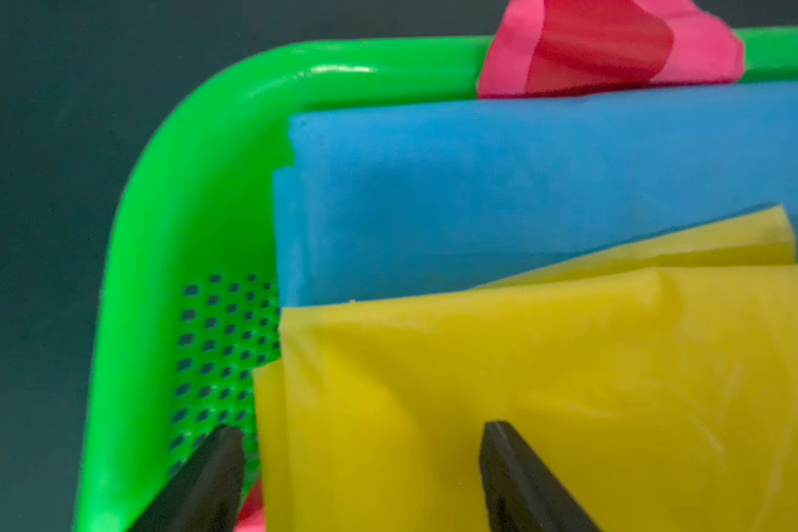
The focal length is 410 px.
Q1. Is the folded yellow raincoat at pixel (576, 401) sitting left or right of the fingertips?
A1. Hmm, right.

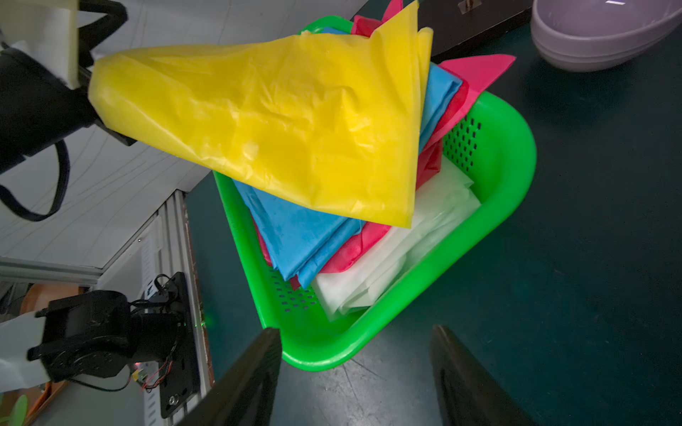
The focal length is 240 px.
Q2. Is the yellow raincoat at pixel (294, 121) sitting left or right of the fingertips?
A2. Hmm, left.

